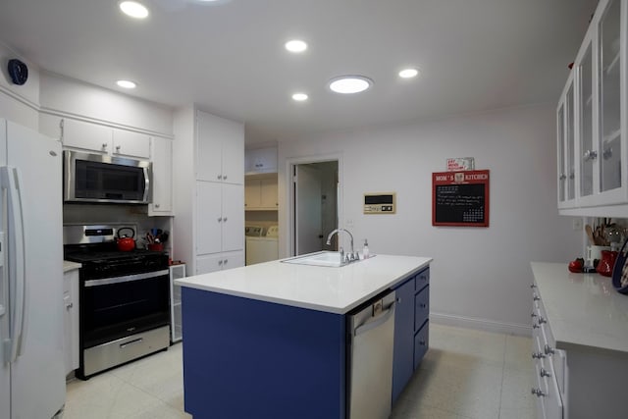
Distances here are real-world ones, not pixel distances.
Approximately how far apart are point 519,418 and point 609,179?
5.27 ft

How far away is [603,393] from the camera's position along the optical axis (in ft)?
3.27

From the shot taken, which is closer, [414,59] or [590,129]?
[590,129]

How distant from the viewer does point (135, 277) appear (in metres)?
2.83

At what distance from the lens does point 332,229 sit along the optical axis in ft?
19.2

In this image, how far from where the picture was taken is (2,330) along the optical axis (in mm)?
1589

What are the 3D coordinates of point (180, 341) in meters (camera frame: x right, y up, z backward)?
(-1.33, -1.31, -3.29)

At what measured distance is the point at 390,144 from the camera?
4.05 meters

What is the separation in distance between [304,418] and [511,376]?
190 centimetres

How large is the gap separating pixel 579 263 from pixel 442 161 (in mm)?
1789

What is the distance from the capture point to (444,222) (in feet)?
12.2

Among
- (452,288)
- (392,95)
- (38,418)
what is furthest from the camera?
(452,288)

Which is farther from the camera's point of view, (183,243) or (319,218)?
(319,218)

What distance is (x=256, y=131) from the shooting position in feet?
14.6

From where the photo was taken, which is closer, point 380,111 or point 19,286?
point 19,286

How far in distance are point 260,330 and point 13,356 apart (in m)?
1.22

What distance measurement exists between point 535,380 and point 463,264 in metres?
1.44

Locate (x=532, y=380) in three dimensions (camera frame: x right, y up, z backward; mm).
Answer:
(1627, -1272, -2473)

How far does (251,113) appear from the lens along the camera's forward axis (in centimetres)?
360

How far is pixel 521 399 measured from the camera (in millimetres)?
2229

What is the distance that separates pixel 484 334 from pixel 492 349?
41 centimetres

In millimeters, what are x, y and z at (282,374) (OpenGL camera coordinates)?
(-151, -781, -1572)

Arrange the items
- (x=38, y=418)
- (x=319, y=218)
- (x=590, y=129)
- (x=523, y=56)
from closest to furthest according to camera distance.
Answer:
(x=590, y=129)
(x=38, y=418)
(x=523, y=56)
(x=319, y=218)
